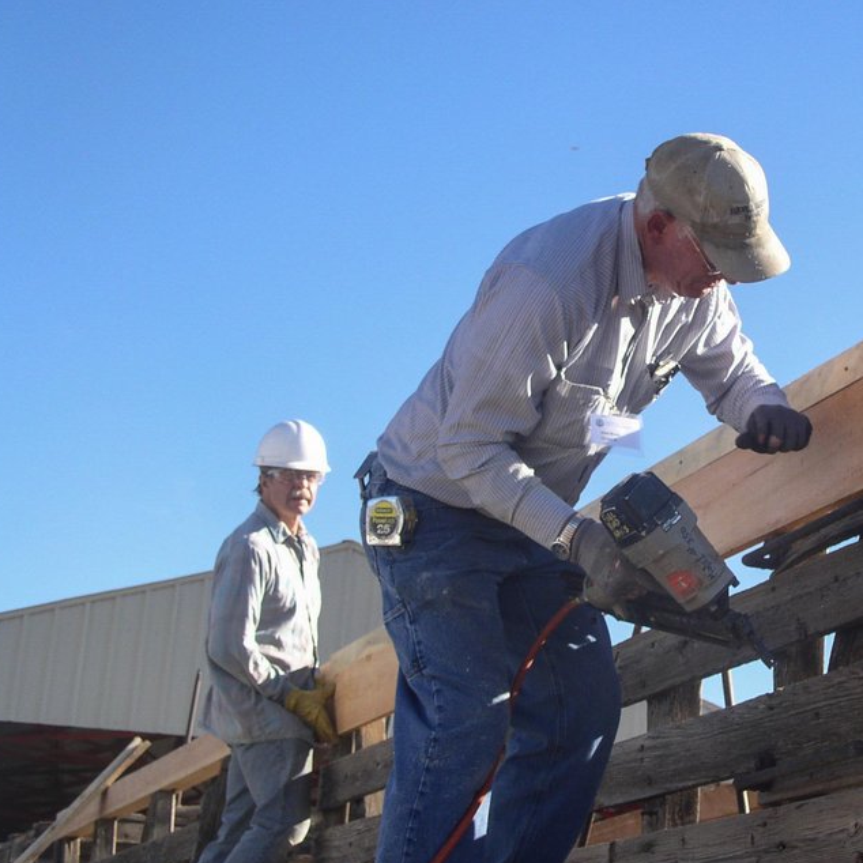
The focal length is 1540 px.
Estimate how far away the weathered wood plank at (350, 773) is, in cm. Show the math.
Opposite edges: (317, 790), (391, 762)
Actual size ≈ 31.7 cm
Apparent size = √((391 − 317)² + (790 − 762)²) = 79 px
Distance from the camera = focal length × actual size / apparent size = 1540 × 31.7 / 79 = 617.9 cm
